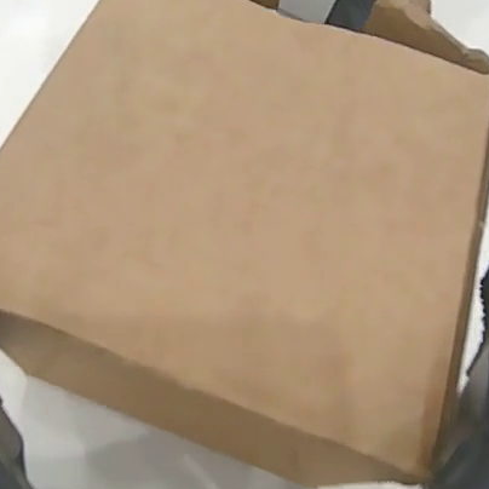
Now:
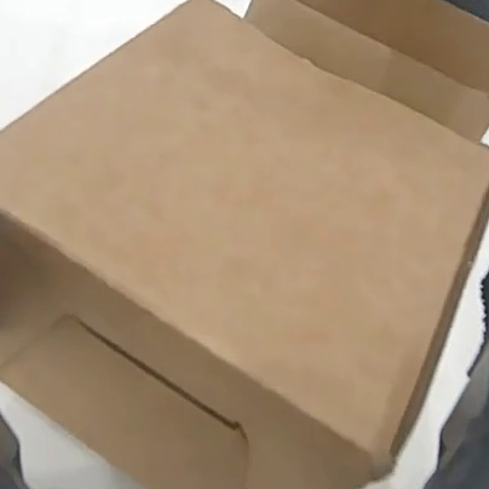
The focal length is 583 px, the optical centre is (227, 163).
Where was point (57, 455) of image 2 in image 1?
out of view
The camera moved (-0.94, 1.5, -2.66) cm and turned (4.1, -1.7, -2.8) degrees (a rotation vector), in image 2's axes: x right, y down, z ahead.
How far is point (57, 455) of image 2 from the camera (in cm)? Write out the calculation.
Same point in image 1: out of view, so can't triangulate
Depth ≈ 15.3 cm
